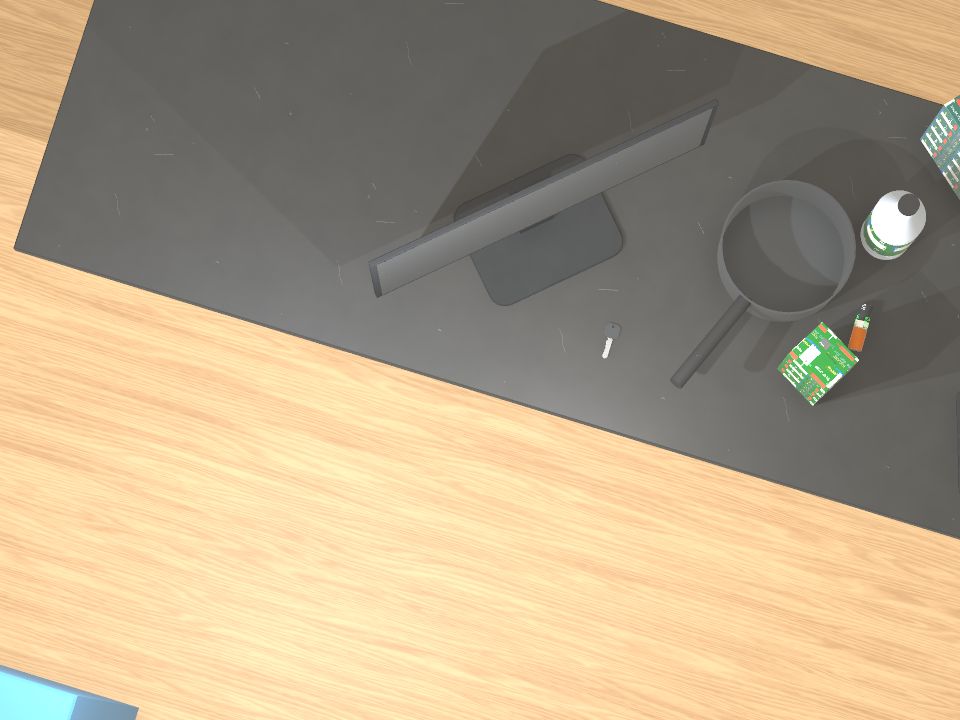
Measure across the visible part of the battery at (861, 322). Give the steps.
Real size ≈ 7.2 cm
Edges: (854, 350), (867, 304)
Apparent size = sqrt((867 - 854)^2 + (350 - 304)^2) = 48 px
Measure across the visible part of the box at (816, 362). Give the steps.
Real size ≈ 7.5 cm
Edges: (799, 344), (835, 382)
Apparent size = sqrt((835 - 799)^2 + (382 - 344)^2) = 52 px
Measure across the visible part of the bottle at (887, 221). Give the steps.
Real size ≈ 7.4 cm
Edges: (872, 210), (913, 239)
Apparent size = sqrt((913 - 872)^2 + (239 - 210)^2) = 50 px
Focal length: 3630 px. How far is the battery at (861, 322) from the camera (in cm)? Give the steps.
Distance = focal length * real size / apparent size = 3630 * 7.2 / 48 = 544.5 cm
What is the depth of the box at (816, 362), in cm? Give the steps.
Distance = focal length * real size / apparent size = 3630 * 7.5 / 52 = 523.6 cm
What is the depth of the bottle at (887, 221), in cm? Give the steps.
Distance = focal length * real size / apparent size = 3630 * 7.4 / 50 = 537.2 cm
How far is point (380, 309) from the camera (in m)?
5.460
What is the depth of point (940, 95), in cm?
624.4
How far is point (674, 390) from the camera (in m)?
5.447
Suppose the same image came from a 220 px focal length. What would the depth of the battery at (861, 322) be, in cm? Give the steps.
Distance = focal length * real size / apparent size = 220 * 7.2 / 48 = 33.0 cm
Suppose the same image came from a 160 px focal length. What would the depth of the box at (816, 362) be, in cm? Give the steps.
Distance = focal length * real size / apparent size = 160 * 7.5 / 52 = 23.1 cm
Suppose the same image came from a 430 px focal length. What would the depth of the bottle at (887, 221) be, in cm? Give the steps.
Distance = focal length * real size / apparent size = 430 * 7.4 / 50 = 63.6 cm
